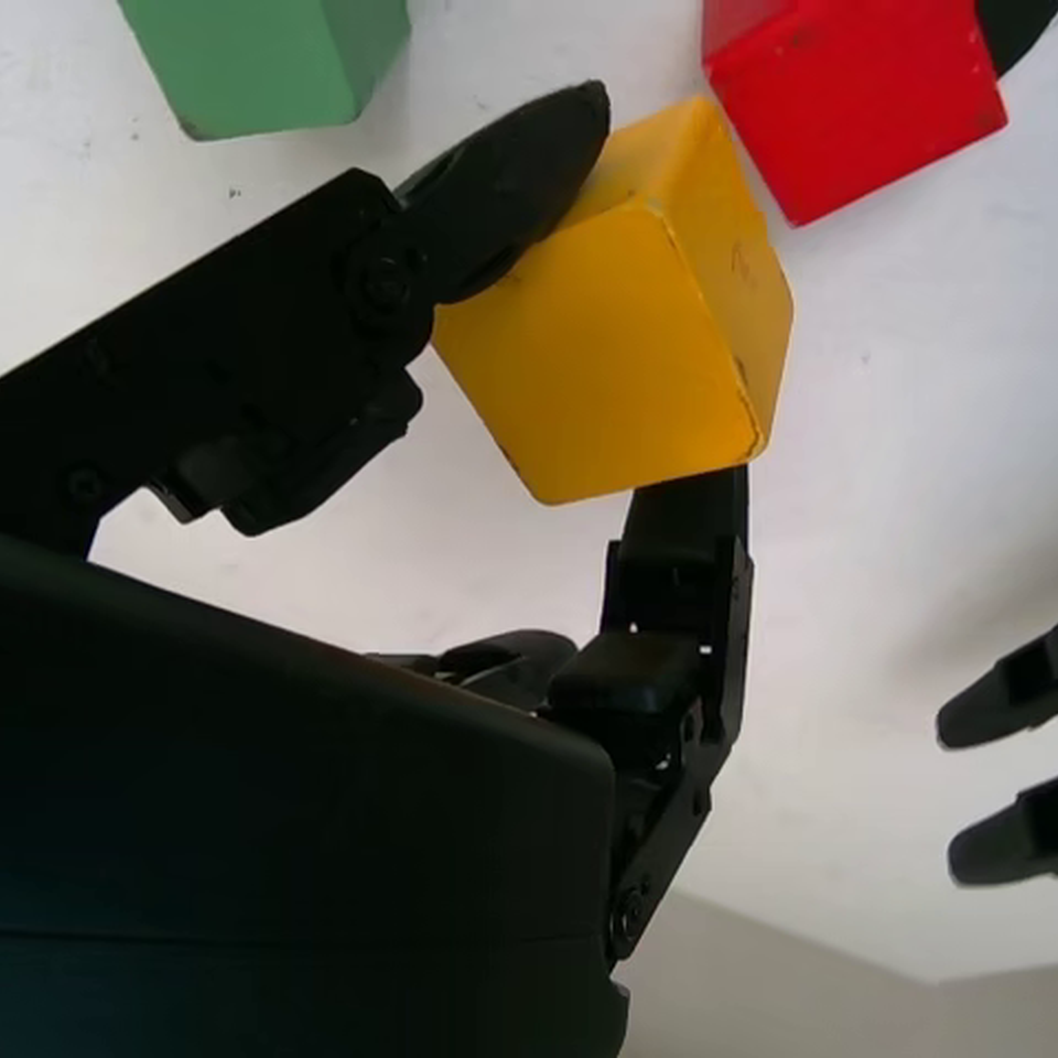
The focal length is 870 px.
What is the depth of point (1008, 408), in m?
0.300
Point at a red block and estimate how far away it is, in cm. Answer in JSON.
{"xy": [845, 93], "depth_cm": 18.2}
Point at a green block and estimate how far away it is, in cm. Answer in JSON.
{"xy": [243, 67], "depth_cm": 19.2}
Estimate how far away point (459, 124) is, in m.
0.252
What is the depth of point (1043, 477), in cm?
32.2
